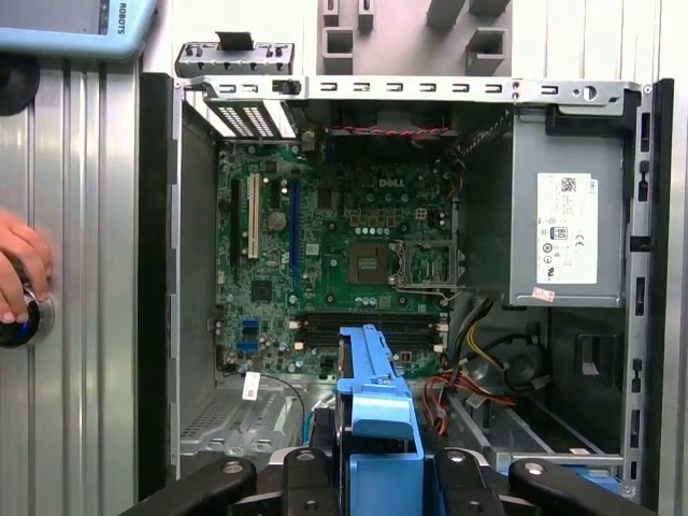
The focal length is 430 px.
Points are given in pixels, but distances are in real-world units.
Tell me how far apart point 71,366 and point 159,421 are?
0.25 metres

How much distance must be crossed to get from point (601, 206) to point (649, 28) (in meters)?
0.30

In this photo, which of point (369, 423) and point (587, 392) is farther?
point (587, 392)

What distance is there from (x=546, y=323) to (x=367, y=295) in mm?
193

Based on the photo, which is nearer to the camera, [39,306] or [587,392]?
[587,392]

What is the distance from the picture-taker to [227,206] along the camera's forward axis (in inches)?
17.16

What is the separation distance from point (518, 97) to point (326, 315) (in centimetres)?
26.3

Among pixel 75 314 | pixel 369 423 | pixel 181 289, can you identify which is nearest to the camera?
pixel 369 423

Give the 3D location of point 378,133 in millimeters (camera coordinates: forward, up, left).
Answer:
(295, 90, -24)

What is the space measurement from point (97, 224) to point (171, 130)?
0.769 ft

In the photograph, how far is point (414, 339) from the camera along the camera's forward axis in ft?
1.43

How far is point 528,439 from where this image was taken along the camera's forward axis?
13.67 inches

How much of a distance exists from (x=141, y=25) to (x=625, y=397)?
0.54 metres

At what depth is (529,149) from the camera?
0.974 feet

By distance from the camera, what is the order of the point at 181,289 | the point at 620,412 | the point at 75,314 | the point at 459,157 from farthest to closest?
1. the point at 75,314
2. the point at 459,157
3. the point at 181,289
4. the point at 620,412

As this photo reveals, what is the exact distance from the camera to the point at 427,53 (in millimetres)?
445

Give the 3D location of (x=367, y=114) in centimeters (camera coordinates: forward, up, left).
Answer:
(29.8, 10.5, -1.6)

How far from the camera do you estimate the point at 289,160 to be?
43.9cm

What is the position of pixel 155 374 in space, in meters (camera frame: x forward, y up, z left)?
(0.289, -0.076, 0.129)

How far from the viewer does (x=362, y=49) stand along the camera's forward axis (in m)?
0.44

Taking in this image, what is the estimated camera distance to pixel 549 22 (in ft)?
1.47

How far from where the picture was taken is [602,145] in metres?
0.29

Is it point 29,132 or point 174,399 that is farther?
point 29,132
